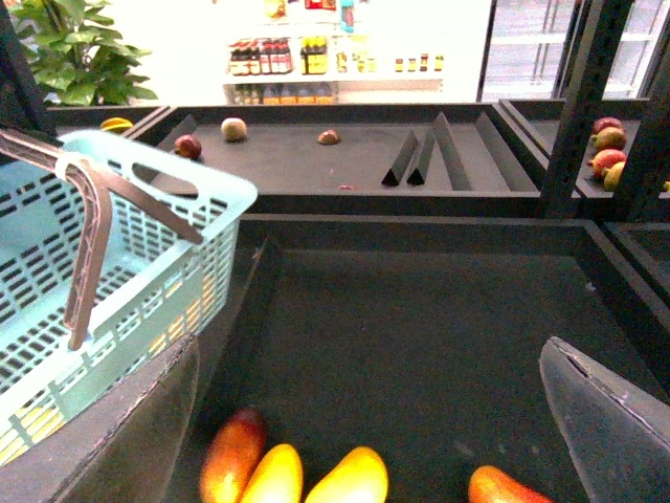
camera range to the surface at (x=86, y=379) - 31.2 centimetres
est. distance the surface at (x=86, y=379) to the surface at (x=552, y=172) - 80.0 centimetres
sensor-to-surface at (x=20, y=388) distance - 28.2 centimetres
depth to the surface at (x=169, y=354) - 8.6 centimetres
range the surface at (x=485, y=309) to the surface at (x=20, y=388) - 63.2 centimetres
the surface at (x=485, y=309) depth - 70.5 centimetres
